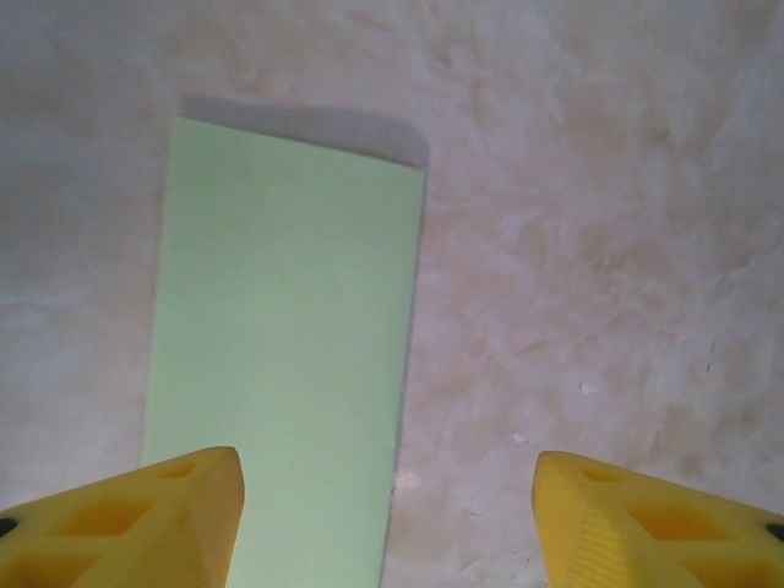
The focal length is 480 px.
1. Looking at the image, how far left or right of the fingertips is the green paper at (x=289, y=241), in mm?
Left by 38 mm
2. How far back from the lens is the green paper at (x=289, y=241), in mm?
184 mm
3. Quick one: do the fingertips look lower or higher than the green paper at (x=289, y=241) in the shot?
Lower
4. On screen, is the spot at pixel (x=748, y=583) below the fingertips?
Yes
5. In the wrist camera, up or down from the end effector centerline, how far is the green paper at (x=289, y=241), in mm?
Up by 10 mm
